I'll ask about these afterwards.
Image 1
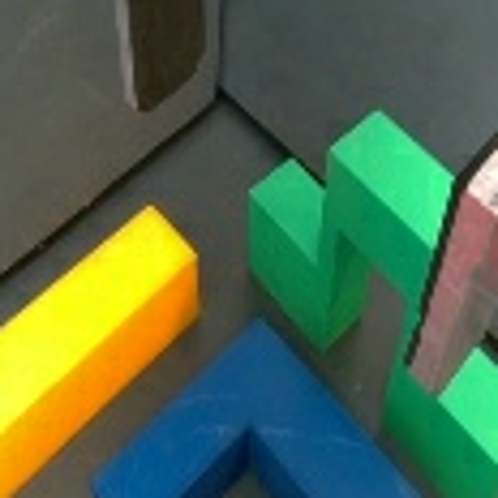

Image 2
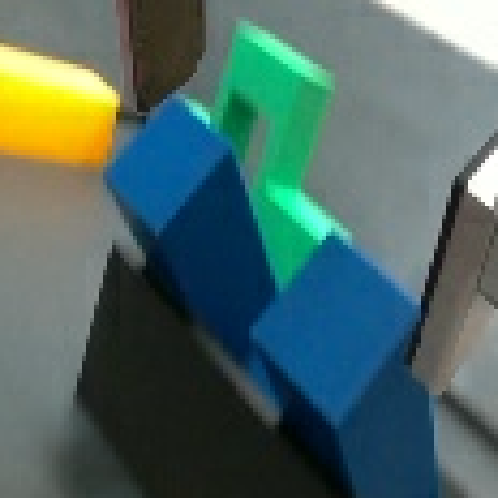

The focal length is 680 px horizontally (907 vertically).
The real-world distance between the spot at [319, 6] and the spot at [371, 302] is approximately eighteen inches.
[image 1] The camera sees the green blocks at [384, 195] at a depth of eleven inches.
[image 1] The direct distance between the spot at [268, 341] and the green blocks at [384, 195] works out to three inches.
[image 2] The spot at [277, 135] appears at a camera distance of sixteen inches.
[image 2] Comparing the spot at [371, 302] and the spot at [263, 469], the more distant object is the spot at [263, 469].
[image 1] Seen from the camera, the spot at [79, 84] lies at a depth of fifteen inches.
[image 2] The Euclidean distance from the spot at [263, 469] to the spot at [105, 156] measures twelve inches.
